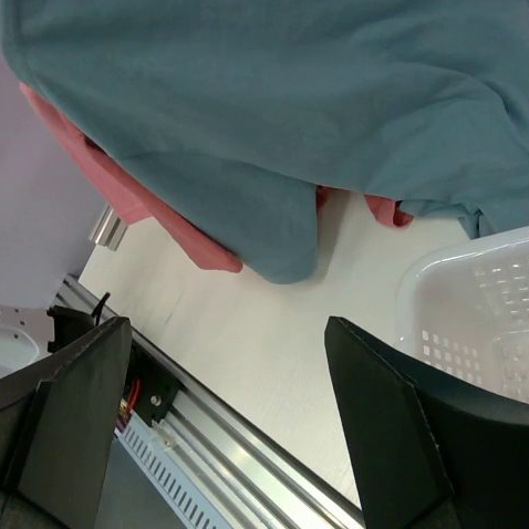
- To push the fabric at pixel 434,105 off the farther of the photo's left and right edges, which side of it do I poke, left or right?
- Right.
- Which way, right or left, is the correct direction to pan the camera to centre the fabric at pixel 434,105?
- Right.
